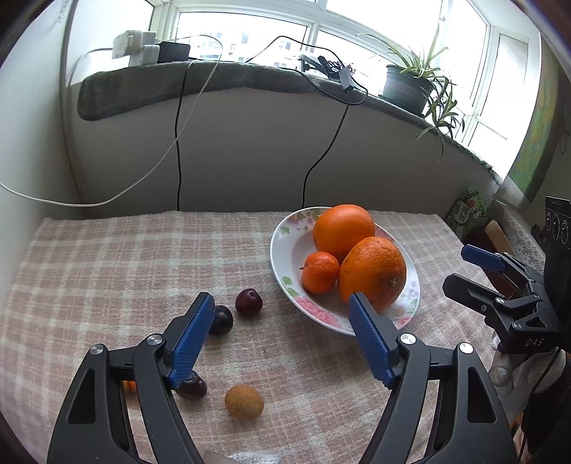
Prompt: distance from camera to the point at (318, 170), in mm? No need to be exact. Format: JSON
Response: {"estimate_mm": 426}

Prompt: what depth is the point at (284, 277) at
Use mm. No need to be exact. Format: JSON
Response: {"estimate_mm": 197}

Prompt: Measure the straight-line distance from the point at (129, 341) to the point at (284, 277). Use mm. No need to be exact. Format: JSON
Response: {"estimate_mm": 156}

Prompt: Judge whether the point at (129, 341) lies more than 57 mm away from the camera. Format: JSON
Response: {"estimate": true}

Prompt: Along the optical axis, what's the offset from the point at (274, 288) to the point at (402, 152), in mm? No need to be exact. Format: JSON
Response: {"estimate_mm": 229}

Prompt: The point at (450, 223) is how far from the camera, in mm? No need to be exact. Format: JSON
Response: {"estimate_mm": 699}

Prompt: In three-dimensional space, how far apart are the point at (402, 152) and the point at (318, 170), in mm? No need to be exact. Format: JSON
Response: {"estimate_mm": 232}

